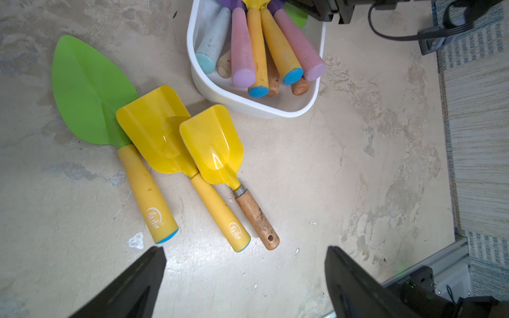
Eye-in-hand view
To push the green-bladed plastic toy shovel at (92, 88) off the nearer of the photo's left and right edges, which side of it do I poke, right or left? Right
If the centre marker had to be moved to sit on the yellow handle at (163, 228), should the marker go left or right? Left
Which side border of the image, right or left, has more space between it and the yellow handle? Right
